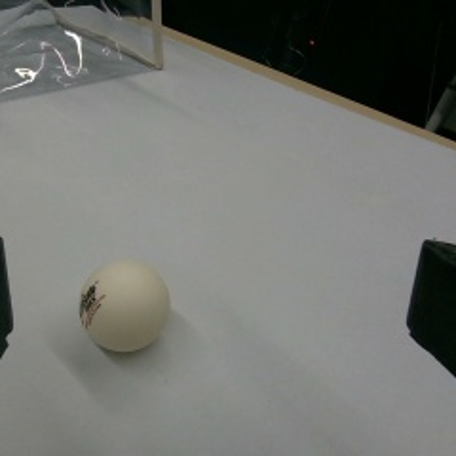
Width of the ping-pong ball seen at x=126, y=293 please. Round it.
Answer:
0.04 metres
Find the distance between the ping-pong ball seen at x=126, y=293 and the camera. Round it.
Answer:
0.17 metres
